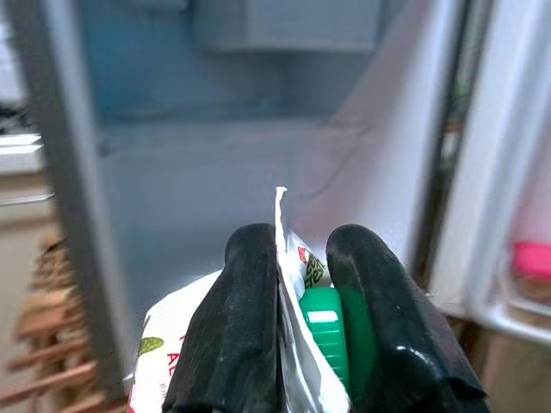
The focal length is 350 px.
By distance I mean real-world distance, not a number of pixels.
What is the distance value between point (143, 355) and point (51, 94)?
0.207 m

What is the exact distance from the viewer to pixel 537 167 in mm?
353

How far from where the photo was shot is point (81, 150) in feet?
0.812

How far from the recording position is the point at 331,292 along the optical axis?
0.258 ft

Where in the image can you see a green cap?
(323, 322)

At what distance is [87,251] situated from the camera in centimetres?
27.7

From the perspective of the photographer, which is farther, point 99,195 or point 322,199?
point 322,199

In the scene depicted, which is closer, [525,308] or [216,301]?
[216,301]

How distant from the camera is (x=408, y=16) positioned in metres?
0.408

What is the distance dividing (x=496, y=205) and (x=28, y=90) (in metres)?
0.404

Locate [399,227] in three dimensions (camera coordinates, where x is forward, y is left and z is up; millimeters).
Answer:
(473, -164, -30)

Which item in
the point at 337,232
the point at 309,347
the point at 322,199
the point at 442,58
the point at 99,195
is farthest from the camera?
the point at 322,199

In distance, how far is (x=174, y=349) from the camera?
0.086m

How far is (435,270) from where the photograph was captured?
17.31 inches

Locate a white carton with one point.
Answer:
[173,345]

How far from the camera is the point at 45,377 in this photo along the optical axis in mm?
375

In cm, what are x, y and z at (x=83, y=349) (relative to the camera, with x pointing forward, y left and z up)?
(41.8, 23.5, -17.4)

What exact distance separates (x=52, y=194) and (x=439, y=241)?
40.6 centimetres

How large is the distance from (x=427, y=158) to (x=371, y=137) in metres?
0.092
